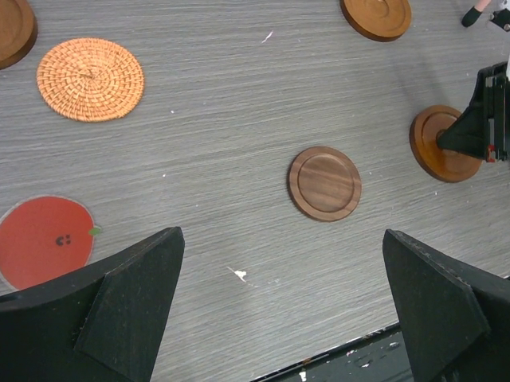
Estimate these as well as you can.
State which way the woven coaster at 90,72 must move sideways for it to be horizontally centred in the photo.
Answer:
right
When the orange fruit-print coaster at 45,231 is moved to the woven coaster at 90,72, is the motion up or down in the image?
Answer:
up
Is the orange fruit-print coaster at 45,231 to the right or left of the gripper in the image?
Answer:
left
